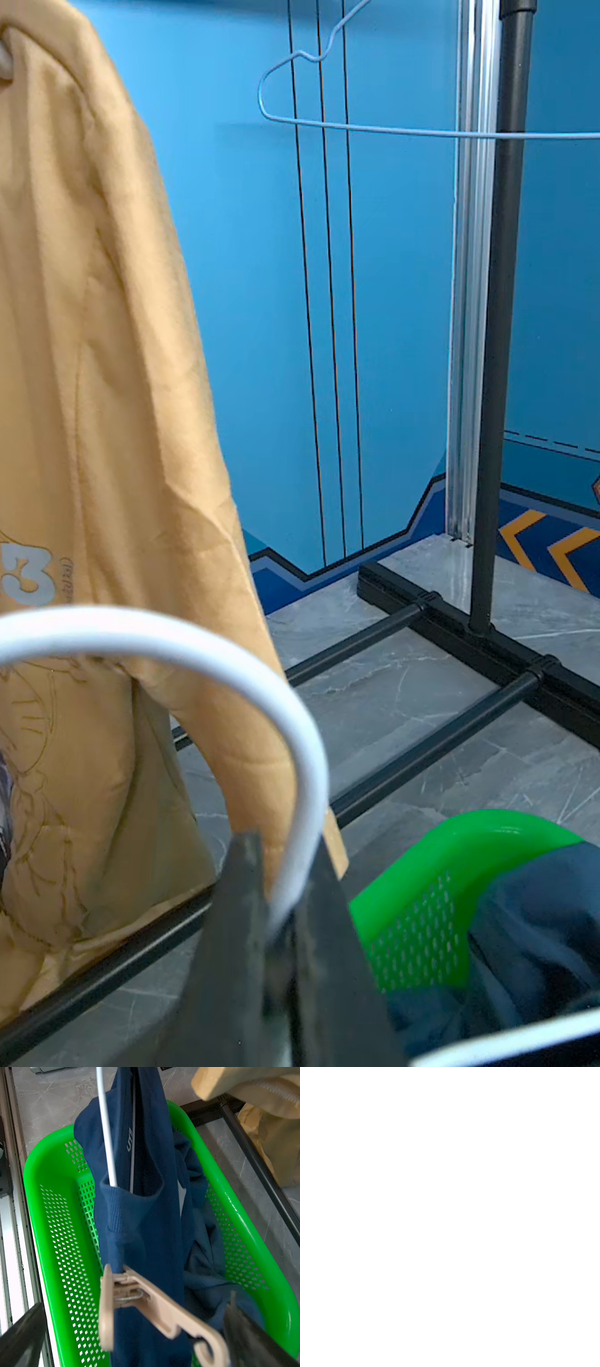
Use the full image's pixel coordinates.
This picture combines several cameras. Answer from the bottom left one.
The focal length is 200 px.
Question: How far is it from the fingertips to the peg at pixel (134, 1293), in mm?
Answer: 9 millimeters

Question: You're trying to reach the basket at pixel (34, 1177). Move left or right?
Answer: left

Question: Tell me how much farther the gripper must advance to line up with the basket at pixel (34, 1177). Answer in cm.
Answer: 22.3 centimeters

